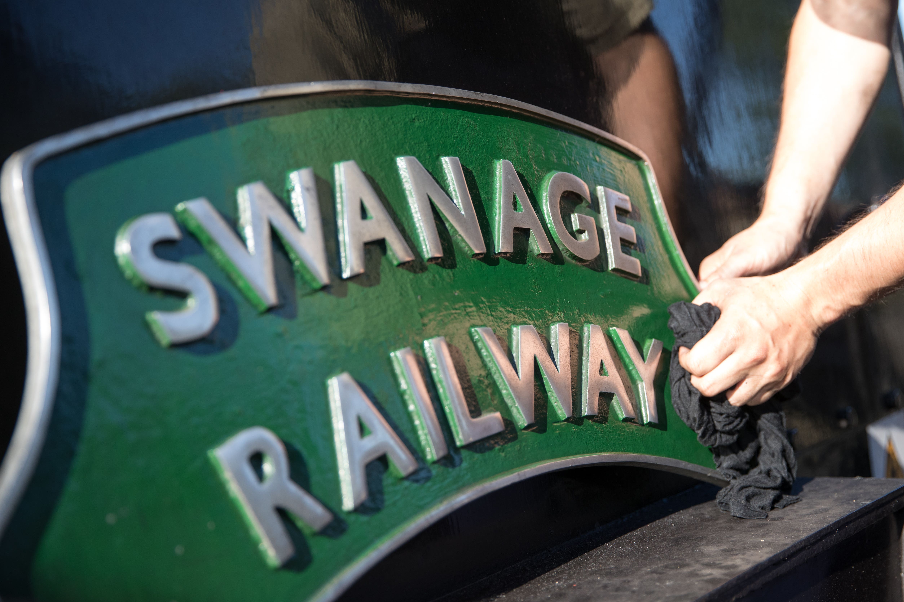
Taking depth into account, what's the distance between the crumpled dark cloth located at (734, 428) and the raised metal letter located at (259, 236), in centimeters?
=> about 37.6 centimeters
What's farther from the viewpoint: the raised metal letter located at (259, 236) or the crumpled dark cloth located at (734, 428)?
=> the crumpled dark cloth
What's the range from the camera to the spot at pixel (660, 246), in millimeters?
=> about 648 millimeters
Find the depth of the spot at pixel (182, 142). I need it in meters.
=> about 0.417 meters
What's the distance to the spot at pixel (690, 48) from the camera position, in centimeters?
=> about 77.4 centimeters
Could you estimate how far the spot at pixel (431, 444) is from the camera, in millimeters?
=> about 453 millimeters
